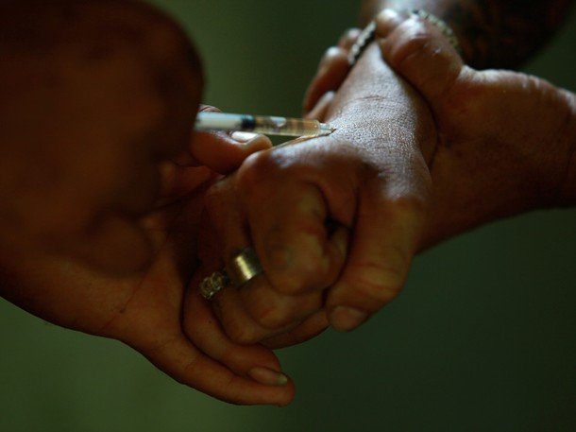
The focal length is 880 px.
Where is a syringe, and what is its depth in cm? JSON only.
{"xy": [262, 124], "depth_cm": 43.3}
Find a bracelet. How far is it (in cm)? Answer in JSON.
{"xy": [417, 13], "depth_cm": 59.8}
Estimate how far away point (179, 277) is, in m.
0.45
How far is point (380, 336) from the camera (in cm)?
78.3
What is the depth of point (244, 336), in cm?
41.8
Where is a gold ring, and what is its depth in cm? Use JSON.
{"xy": [244, 267], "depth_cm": 40.2}
